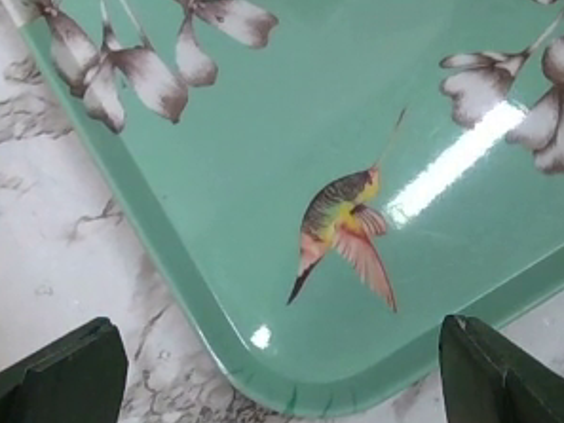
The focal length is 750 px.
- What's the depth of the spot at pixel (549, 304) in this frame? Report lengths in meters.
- Roughly 0.273 m.
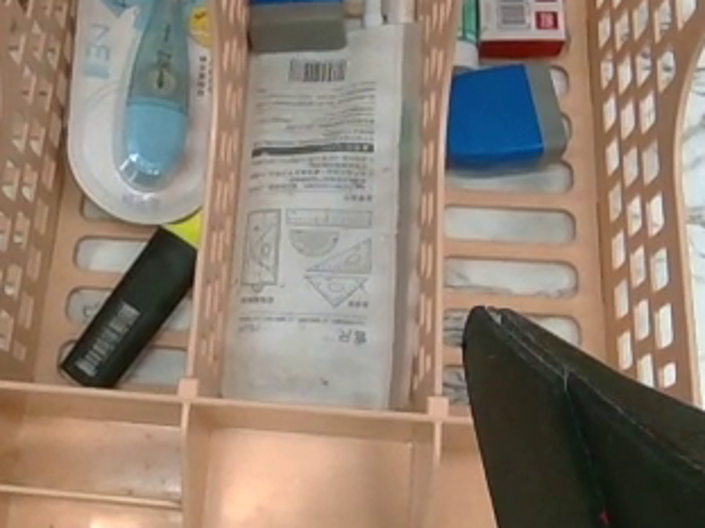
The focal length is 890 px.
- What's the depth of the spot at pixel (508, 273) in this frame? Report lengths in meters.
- Roughly 0.393 m.
